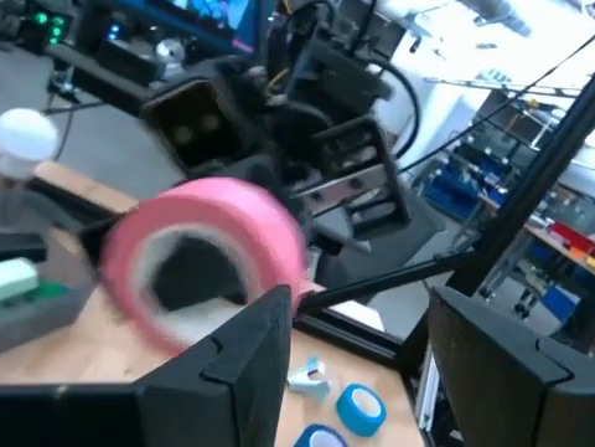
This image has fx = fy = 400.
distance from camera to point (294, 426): 44.4 centimetres.
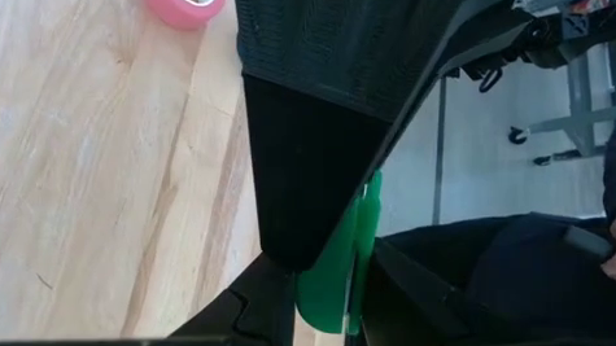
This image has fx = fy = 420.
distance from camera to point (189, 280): 30.8 centimetres.
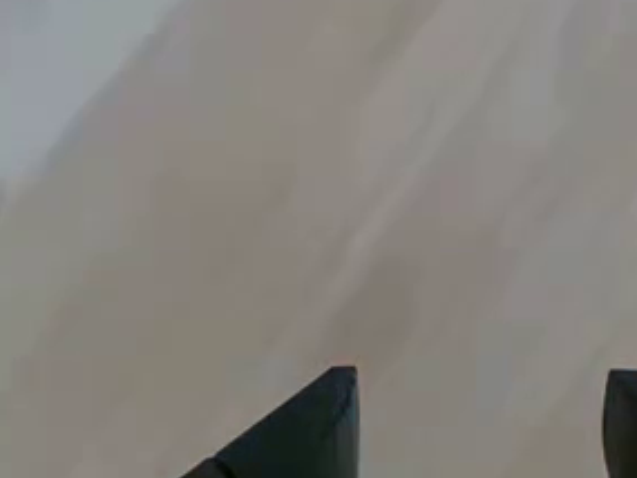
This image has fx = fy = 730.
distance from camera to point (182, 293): 17.7 centimetres.
